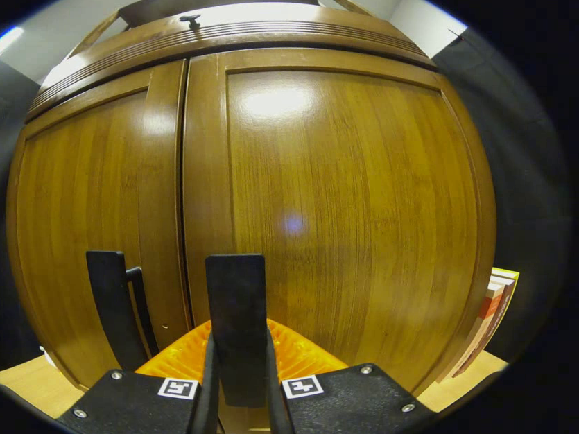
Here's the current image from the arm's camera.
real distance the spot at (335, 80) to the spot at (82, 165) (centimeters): 24.3
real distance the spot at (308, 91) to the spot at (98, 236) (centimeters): 21.9
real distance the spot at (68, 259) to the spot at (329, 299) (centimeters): 23.2
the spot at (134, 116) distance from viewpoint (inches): 5.3
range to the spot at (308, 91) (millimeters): 151
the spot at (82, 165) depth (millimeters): 128
